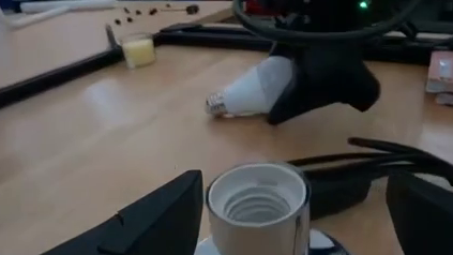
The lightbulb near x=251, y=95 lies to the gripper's left.
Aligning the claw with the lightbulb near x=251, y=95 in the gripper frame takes 0.023 meters left and 0.032 meters down.
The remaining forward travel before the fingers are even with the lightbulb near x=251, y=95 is 0.228 meters.
